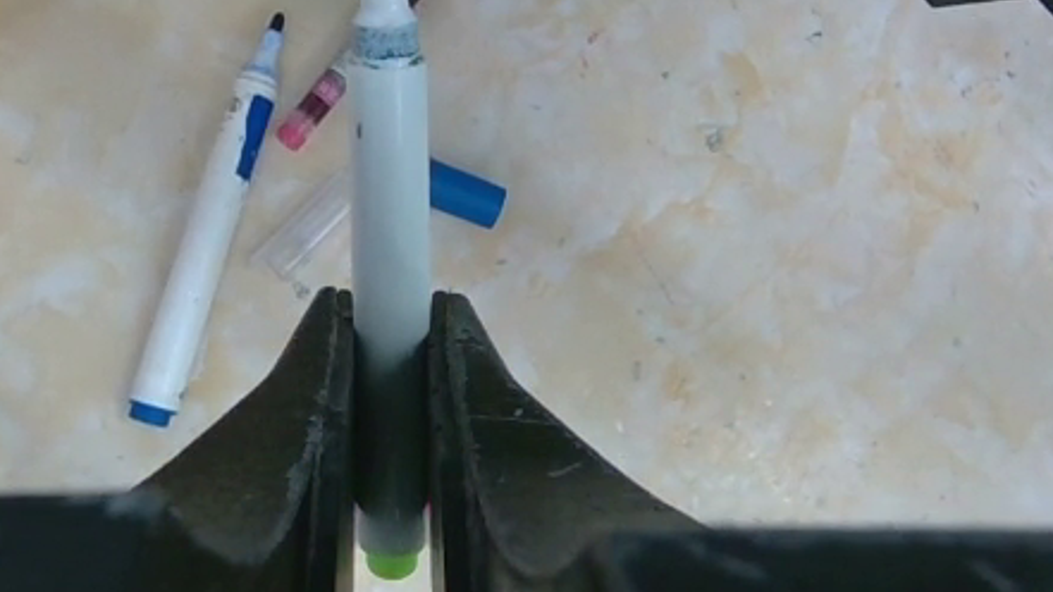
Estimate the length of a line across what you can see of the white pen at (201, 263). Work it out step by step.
True size ≈ 13.5 cm
Endpoints: (147, 424), (283, 24)
Apparent size = √((283 − 147)² + (424 − 24)²) = 422 px
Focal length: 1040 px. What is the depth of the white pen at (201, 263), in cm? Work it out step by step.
Depth = focal length × true size / apparent size = 1040 × 13.5 / 422 = 33.3 cm
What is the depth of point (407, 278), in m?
0.120
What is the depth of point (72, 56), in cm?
34.2
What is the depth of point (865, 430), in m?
0.351
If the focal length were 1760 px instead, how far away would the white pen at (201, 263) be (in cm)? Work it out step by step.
Depth = focal length × true size / apparent size = 1760 × 13.5 / 422 = 56.3 cm
